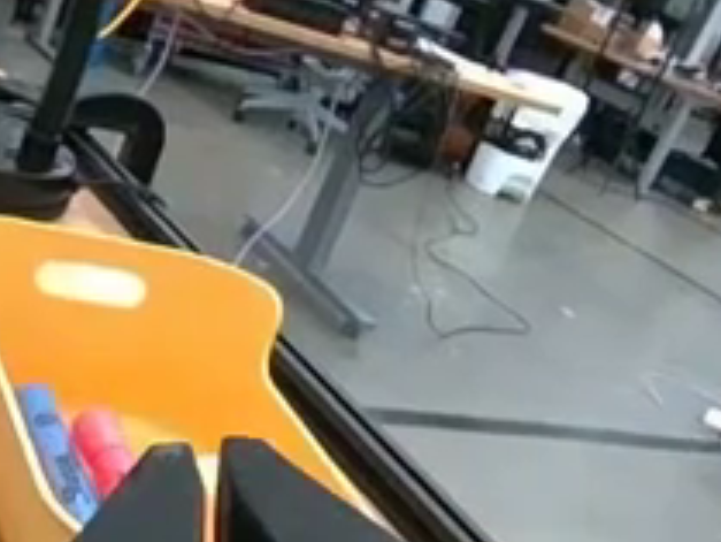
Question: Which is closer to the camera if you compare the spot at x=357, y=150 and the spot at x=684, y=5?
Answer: The spot at x=357, y=150

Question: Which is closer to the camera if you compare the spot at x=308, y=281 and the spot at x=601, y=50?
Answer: The spot at x=308, y=281

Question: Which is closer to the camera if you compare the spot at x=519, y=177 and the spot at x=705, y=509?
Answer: The spot at x=705, y=509

